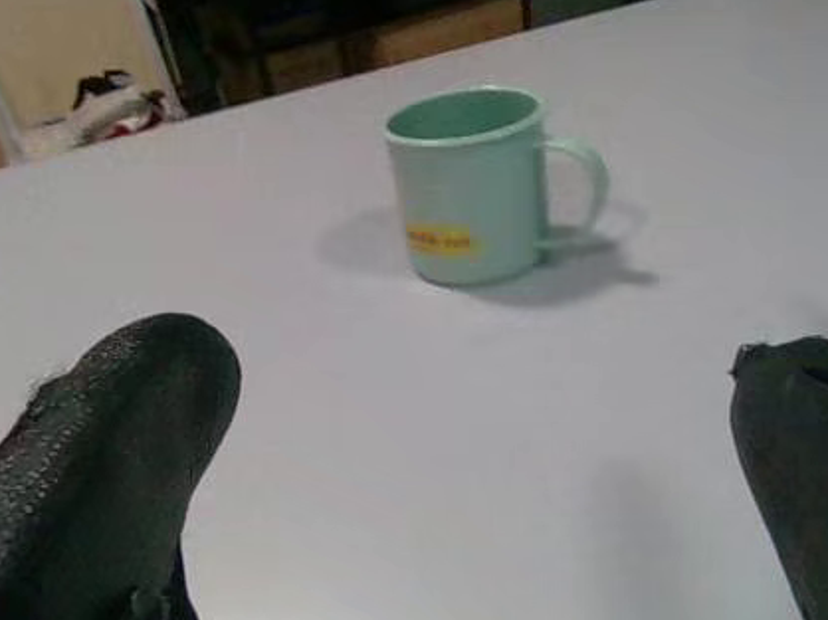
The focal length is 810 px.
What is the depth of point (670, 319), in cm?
34.5
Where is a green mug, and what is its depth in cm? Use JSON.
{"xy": [468, 187], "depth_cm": 35.5}
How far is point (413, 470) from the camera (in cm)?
29.0
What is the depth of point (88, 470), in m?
0.066
